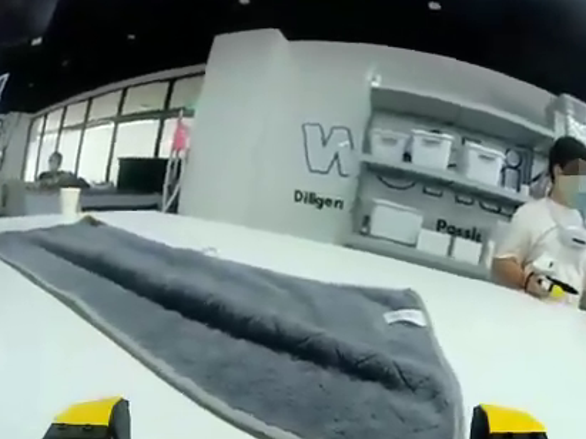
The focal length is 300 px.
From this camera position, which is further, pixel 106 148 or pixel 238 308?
pixel 106 148

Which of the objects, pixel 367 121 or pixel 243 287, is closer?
pixel 243 287

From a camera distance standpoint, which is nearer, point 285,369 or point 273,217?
point 285,369

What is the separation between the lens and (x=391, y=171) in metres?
2.51

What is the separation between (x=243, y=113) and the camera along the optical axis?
9.203 ft

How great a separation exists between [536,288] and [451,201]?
1.75 metres

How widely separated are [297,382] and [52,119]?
747.6 cm

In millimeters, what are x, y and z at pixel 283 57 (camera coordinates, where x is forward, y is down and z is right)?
(2759, -1658, -96)

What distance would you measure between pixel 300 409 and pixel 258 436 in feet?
0.10

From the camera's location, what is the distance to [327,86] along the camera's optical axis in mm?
2688

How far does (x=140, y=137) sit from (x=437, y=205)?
4018 millimetres

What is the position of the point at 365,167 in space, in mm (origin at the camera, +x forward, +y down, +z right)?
(2582, -468, 631)

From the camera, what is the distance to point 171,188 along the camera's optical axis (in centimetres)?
286.6

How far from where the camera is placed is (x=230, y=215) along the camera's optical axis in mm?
2877

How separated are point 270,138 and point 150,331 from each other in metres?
2.76

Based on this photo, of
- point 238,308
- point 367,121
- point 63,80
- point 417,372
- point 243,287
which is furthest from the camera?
point 63,80

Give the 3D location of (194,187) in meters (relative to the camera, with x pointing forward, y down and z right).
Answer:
(2.937, -0.344, -0.983)

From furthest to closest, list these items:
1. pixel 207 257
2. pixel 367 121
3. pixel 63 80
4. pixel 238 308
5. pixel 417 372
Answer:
pixel 63 80 > pixel 367 121 > pixel 207 257 > pixel 238 308 > pixel 417 372

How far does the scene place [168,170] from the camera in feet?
9.14

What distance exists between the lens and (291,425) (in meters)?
0.13

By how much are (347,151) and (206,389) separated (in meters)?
2.64

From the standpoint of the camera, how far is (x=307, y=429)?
12.8cm

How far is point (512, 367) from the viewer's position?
0.782 feet
